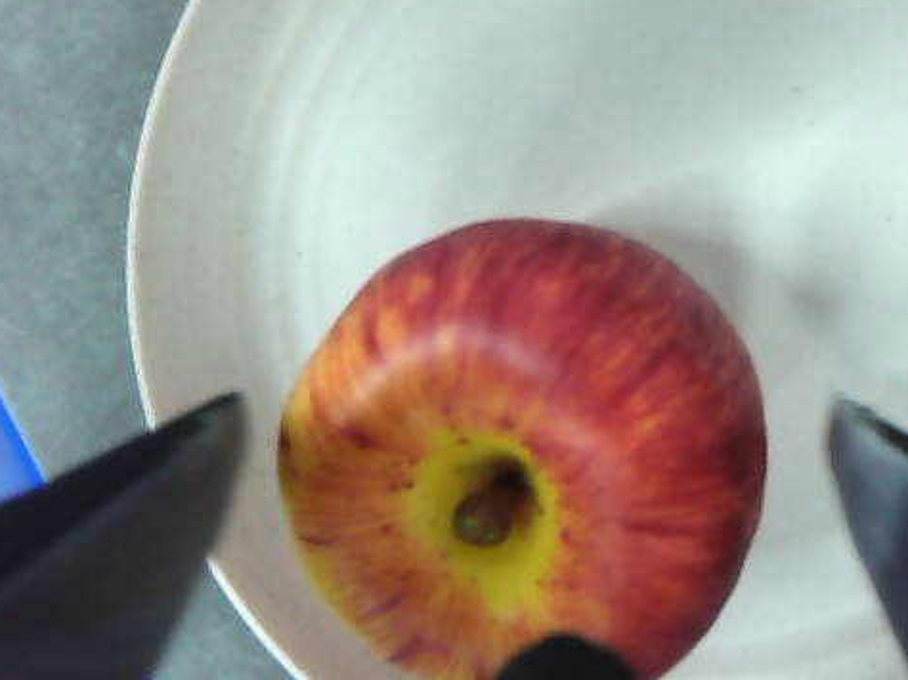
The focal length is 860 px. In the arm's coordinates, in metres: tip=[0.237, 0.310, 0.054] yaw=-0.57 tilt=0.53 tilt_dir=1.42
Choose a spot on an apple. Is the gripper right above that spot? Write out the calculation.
Apple: at (524, 423)
Going straight down, the gripper lands at: (553, 415)
Error right in the image ~ 0.003 m
Error up in the image ~ 0.002 m
Image right, in the arm's axes = (cos(yaw), sin(yaw)) = (cos(-0.57), sin(-0.57)) = (0.842, -0.540)
Image up, in the arm's axes = (-sin(yaw), cos(yaw)) = (0.540, 0.842)
Move = error right * image right + error up * image up = 0.003 * (0.842, -0.540) + 0.002 * (0.540, 0.842) = (0.004, 0.000) m
New position = tip + move = (0.237, 0.310) + (0.004, 0.000) = (0.241, 0.310) m
Length of the move = sqrt(0.004**2 + 0.000**2) = 0.004 m
Lined up (within 0.02 m)? 0.004 < 0.02, so yes
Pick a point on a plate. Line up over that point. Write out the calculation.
Plate: at (813, 42)
Going straight down, the gripper lands at: (553, 415)
Error right in the image ~ 0.042 m
Error up in the image ~ 0.070 m
Image right, in the arm's axes = (cos(yaw), sin(yaw)) = (cos(-0.57), sin(-0.57)) = (0.842, -0.540)
Image up, in the arm's axes = (-sin(yaw), cos(yaw)) = (0.540, 0.842)
Move = error right * image right + error up * image up = 0.042 * (0.842, -0.540) + 0.070 * (0.540, 0.842) = (0.073, 0.036) m
New position = tip + move = (0.237, 0.310) + (0.073, 0.036) = (0.310, 0.346) m
Length of the move = sqrt(0.073**2 + 0.036**2) = 0.081 m
Lined up already (within 0.02 m)? 0.081 >= 0.02, so no
